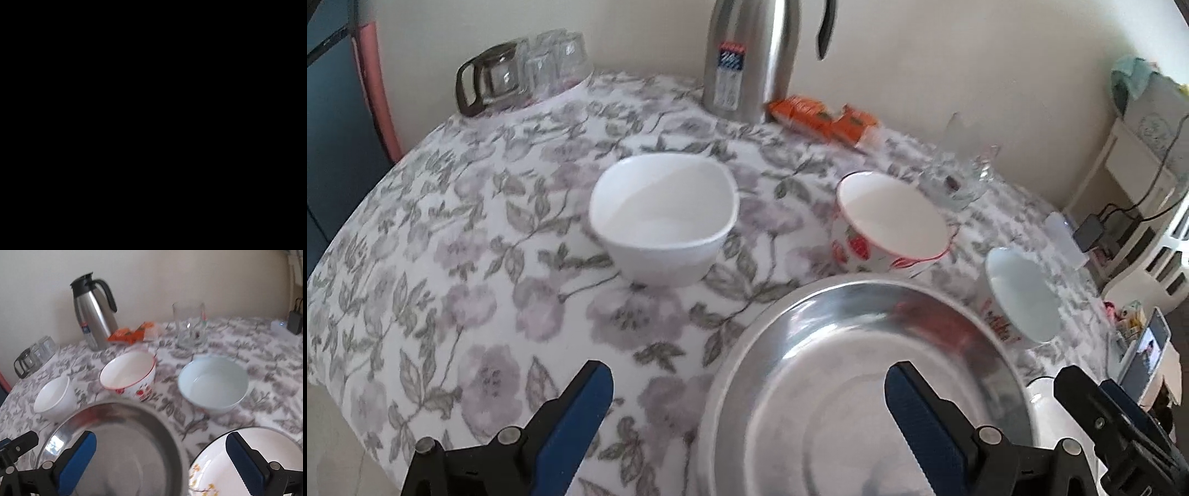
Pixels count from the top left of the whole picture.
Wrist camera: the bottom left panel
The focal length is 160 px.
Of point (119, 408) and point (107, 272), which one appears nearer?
point (119, 408)

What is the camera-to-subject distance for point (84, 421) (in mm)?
238

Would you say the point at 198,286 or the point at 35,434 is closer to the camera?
the point at 35,434

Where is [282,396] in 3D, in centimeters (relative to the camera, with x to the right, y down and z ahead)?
(24.3, 3.8, 21.3)

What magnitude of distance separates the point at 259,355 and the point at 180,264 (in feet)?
1.308

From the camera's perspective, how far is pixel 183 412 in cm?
25.7

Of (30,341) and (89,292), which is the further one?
(30,341)

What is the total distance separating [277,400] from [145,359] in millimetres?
275

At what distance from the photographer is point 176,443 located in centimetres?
15.8

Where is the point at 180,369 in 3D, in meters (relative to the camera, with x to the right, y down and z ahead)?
(0.064, -0.008, 0.342)

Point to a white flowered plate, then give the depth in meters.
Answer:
(218,476), 0.159 meters

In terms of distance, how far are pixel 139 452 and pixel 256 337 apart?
16.56 inches

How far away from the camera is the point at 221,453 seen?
17.1 centimetres

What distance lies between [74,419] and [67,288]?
1.979ft

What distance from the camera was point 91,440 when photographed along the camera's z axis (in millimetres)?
96

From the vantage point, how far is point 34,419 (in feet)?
1.137

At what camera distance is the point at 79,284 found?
0.401m

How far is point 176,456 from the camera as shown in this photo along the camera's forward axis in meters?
0.151

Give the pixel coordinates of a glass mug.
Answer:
(190, 325)
